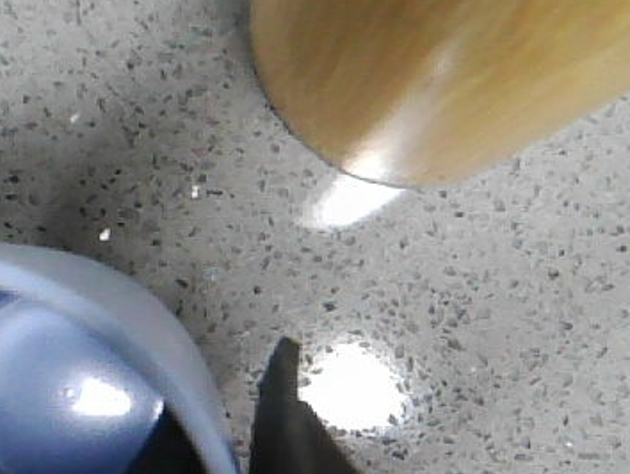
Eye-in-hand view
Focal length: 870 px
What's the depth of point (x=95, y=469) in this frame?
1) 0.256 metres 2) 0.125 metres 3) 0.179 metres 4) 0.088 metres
3)
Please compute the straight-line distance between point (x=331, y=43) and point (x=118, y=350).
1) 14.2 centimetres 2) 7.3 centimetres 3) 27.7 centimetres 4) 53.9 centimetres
2)
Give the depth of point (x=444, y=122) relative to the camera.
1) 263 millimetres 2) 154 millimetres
2)
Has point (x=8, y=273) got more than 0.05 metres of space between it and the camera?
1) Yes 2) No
1)
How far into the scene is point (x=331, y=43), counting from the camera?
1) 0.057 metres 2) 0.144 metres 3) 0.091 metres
2)
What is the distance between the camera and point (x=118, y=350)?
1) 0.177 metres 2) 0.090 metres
2)
